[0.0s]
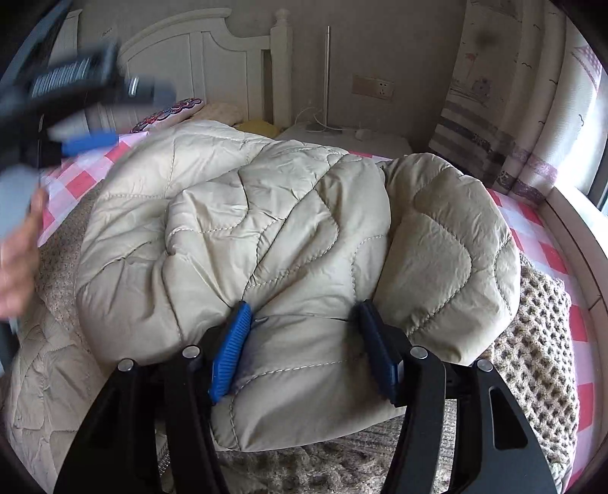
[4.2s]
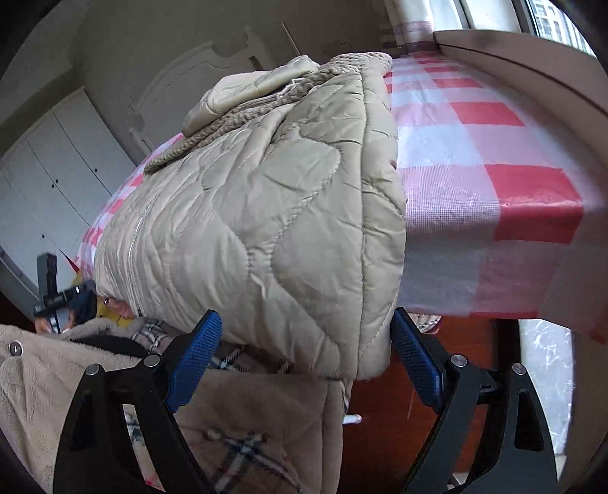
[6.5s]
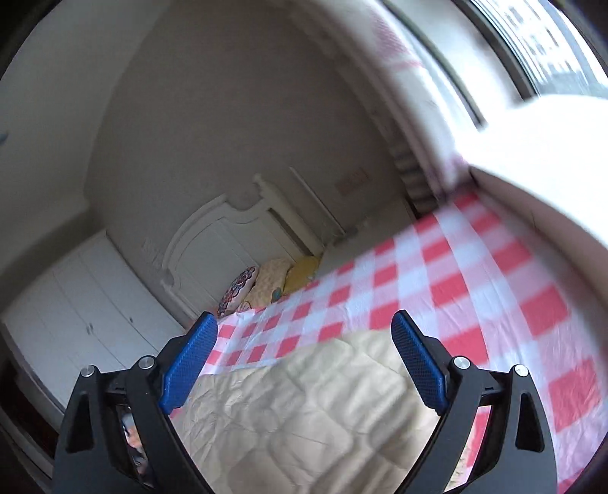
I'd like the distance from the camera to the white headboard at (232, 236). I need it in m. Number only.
1.466
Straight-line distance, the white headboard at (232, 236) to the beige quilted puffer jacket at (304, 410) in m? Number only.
1.316
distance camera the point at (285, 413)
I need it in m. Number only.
0.299
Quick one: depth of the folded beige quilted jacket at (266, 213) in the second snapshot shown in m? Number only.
0.109
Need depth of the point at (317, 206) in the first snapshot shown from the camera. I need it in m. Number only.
0.130
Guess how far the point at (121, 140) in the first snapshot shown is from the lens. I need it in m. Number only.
0.359
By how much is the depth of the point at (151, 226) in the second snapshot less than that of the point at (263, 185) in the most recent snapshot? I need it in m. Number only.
1.042
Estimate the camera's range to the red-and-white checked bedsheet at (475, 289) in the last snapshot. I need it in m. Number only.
0.257
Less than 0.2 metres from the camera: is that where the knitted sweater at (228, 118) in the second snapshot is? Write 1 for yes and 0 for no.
0
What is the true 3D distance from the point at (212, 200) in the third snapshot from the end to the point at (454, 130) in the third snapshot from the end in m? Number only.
0.744
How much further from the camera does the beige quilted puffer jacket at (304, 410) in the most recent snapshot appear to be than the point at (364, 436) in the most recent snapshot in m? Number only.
0.095
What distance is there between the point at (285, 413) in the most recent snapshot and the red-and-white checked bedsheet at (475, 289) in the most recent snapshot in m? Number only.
0.329
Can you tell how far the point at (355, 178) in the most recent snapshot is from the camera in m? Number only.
1.130
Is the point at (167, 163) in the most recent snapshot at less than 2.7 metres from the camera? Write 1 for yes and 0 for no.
1
